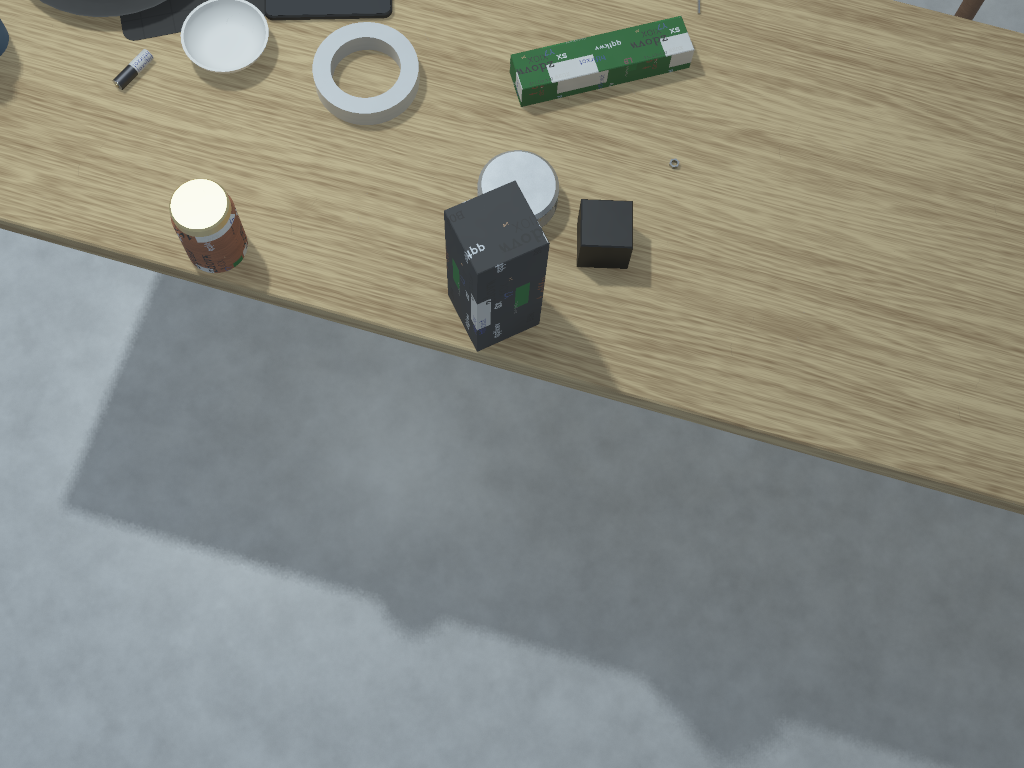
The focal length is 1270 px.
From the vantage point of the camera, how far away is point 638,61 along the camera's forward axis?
1365mm

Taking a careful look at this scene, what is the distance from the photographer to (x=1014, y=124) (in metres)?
1.394

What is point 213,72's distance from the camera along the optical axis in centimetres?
138.8

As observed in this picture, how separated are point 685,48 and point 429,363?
0.723 meters

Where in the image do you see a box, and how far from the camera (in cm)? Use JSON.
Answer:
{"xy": [601, 61], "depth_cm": 136.4}

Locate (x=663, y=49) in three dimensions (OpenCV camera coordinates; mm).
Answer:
(164, -362, 1371)

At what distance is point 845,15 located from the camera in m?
1.435

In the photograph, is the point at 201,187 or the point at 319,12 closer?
the point at 201,187

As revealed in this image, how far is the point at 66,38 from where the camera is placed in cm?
139.7

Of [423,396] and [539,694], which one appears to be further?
[423,396]

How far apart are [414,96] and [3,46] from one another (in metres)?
0.452

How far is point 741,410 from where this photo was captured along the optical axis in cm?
127.8

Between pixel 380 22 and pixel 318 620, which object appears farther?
pixel 318 620

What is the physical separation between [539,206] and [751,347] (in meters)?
0.261

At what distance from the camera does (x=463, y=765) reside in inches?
68.64

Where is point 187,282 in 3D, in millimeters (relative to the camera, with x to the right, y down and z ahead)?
(-503, -157, 1965)

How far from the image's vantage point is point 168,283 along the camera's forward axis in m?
1.964

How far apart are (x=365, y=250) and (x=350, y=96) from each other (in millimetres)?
172
